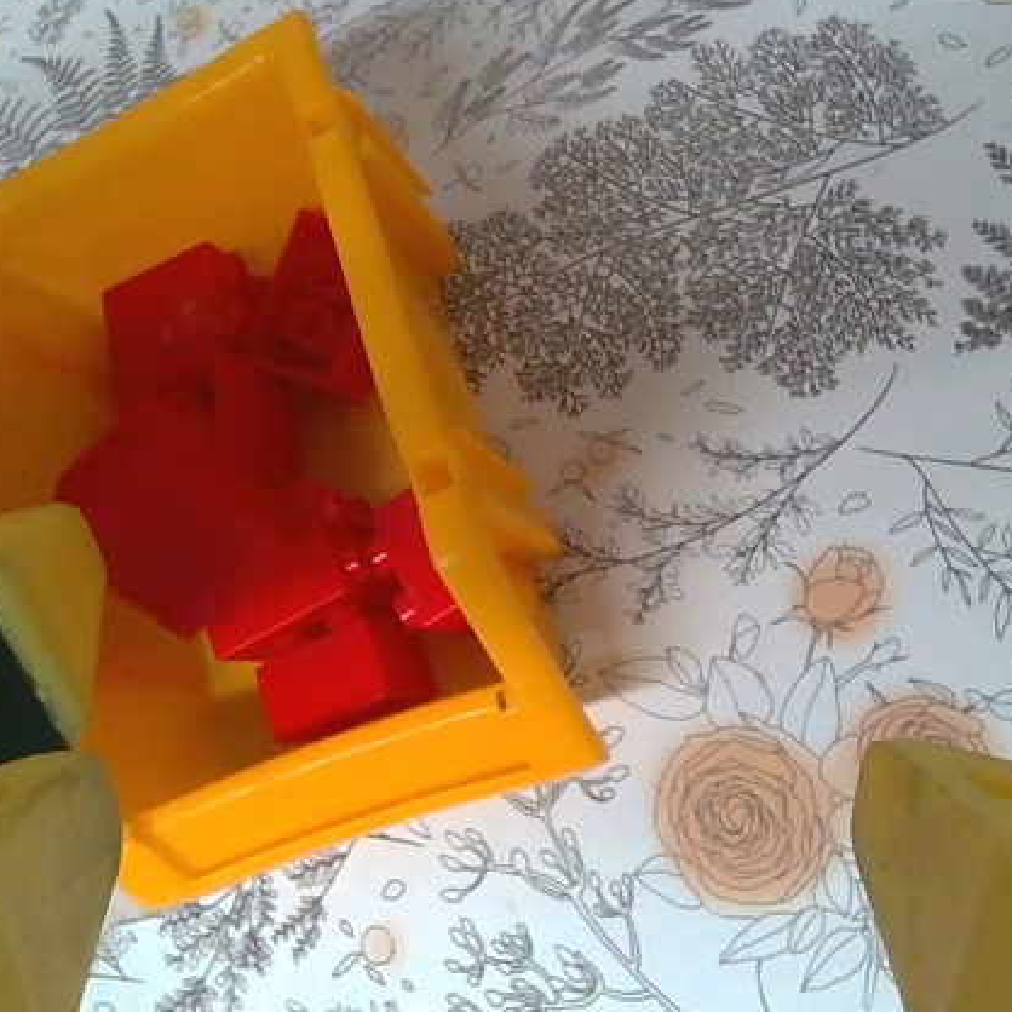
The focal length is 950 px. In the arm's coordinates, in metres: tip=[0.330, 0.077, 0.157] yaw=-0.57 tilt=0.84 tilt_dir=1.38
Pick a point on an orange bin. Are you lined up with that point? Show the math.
Orange bin: pixel (250, 141)
Going straight down, the gripper lands at: (716, 762)
Gap right in the picture ≈ -0.092 m
Gap up in the picture ≈ 0.153 m
Picture right, in the arm's axes = (cos(yaw), sin(yaw)) = (cos(-0.57), sin(-0.57)) = (0.842, -0.540)
Picture up, in the arm's axes = (-sin(yaw), cos(yaw)) = (0.540, 0.842)
Move = gap right × picture right + gap up × picture up = -0.092 × (0.842, -0.540) + 0.153 × (0.540, 0.842) = (0.005, 0.179) m
Goal = tip + move = (0.330, 0.077) + (0.005, 0.179) = (0.335, 0.256) m
Distance to move = √(0.005² + 0.179²) = 0.179 m
Lined up (within 0.02 m)? 0.179 ≥ 0.02, so no
